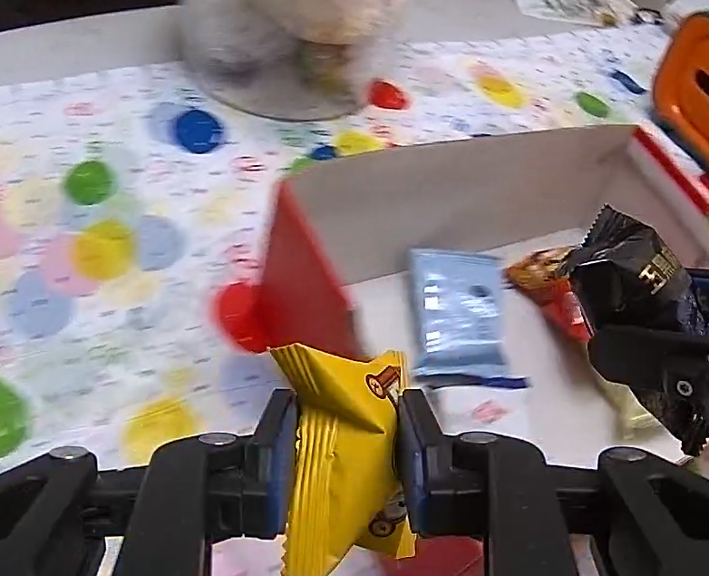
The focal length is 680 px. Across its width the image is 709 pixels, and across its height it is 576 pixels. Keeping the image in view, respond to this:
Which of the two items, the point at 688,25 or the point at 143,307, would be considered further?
the point at 688,25

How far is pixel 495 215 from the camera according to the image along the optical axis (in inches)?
18.25

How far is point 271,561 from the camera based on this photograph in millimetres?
322

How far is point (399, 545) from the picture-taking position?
0.14 meters

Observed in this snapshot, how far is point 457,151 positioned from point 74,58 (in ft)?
1.20

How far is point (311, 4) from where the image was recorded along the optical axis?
0.46 m

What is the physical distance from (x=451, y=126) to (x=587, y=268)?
1.376 ft

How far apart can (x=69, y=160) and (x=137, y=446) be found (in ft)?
0.78

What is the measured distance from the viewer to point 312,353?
0.459 feet

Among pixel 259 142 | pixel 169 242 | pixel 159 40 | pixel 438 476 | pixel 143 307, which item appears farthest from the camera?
pixel 159 40

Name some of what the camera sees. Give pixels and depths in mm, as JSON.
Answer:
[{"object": "red wrapper", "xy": [545, 280], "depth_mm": 455}, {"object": "dotted tablecloth", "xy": [10, 221], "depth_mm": 421}, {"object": "red-and-white box", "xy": [318, 267], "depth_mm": 319}, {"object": "yellow packet", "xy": [341, 457], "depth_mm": 139}, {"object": "blue packet", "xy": [459, 312], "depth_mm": 420}]

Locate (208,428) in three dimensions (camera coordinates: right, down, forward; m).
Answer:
(-0.079, 0.077, 0.360)

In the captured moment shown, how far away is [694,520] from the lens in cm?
8.1

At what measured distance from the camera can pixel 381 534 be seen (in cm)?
14.2

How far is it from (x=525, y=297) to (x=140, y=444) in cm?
27.9

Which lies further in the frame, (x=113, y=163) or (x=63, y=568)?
(x=113, y=163)

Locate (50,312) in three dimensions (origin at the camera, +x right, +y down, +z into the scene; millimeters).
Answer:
(-185, 17, 386)

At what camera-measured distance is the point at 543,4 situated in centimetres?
81.1
